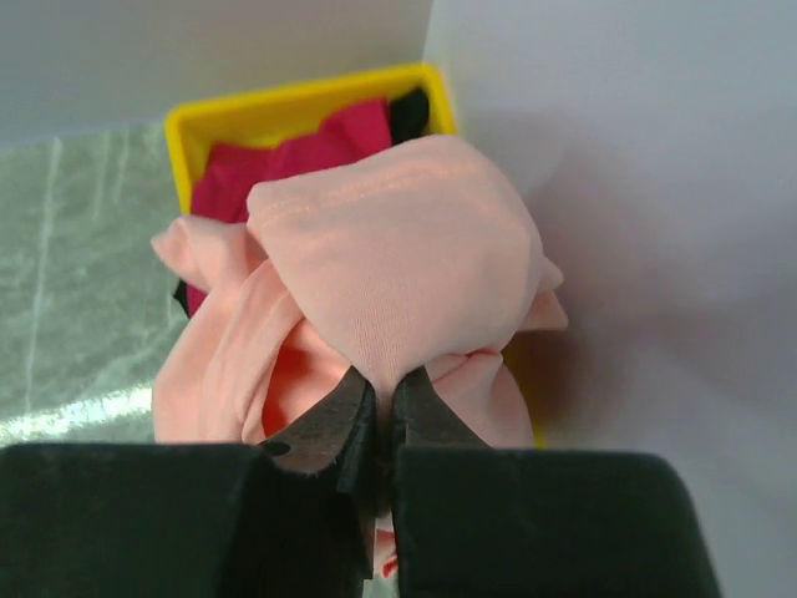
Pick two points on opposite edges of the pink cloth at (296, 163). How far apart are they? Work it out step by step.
Physical span ≈ 17.3 cm
Endpoints: (193, 193), (390, 137)
Span in the image = √((390 − 193)² + (193 − 137)²) = 205 px
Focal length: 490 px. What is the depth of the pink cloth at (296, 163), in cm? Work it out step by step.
Distance from the camera = focal length × physical span ÷ span in the image = 490 × 17.3 ÷ 205 = 41.4 cm
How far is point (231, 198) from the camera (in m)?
0.408
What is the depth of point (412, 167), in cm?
16.6
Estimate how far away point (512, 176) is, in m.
0.360
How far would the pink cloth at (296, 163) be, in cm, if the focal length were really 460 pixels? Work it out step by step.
Distance from the camera = focal length × physical span ÷ span in the image = 460 × 17.3 ÷ 205 = 38.8 cm
